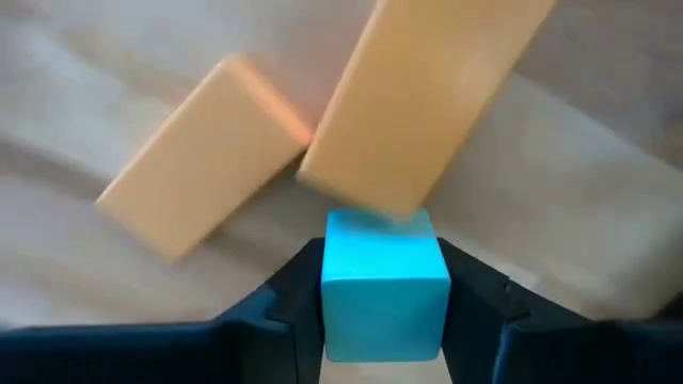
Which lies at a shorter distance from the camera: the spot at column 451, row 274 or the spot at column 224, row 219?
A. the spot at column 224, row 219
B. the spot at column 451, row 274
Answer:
B
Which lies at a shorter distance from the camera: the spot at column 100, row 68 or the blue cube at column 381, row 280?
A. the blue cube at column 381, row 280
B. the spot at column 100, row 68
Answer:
A
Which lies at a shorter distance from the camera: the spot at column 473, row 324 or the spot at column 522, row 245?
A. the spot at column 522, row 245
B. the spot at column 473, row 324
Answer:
B
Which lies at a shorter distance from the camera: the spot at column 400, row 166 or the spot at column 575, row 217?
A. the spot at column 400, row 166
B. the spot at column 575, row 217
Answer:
A
